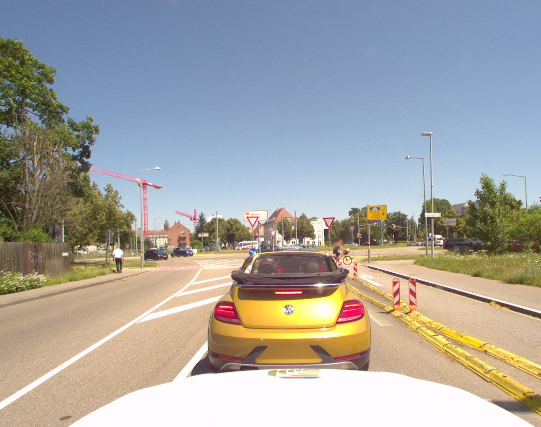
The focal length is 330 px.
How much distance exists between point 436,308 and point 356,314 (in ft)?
16.3

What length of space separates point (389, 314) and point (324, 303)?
169 inches

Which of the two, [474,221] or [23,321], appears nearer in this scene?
[23,321]

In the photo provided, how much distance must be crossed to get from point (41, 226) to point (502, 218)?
92.9 feet

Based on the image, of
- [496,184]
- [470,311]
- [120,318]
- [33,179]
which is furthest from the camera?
[496,184]

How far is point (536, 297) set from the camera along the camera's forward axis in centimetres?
762

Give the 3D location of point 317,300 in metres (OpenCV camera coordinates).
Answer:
(0.50, 0.89, 3.38)

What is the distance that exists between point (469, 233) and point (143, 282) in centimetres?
2150

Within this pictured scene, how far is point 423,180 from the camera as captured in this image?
32066mm

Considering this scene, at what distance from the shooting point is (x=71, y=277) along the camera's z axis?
17.6 m

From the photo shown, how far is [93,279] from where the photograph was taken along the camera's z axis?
18.9 meters

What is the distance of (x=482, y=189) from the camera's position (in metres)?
23.4

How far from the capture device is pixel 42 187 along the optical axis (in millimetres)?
18429

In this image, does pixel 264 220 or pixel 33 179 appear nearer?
pixel 33 179

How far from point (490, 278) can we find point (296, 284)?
1097 cm

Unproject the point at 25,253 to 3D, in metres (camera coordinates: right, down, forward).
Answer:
(-10.99, 1.86, 15.69)

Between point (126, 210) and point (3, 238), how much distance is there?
65.3ft

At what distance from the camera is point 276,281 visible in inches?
147

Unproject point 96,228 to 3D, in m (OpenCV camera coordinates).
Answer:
(-21.62, 2.03, 43.24)

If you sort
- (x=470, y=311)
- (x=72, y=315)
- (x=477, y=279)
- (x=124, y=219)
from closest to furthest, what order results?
1. (x=470, y=311)
2. (x=72, y=315)
3. (x=477, y=279)
4. (x=124, y=219)

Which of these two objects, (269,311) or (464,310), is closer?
(269,311)

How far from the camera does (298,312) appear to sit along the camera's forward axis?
3324 millimetres

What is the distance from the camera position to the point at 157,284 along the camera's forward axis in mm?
15040
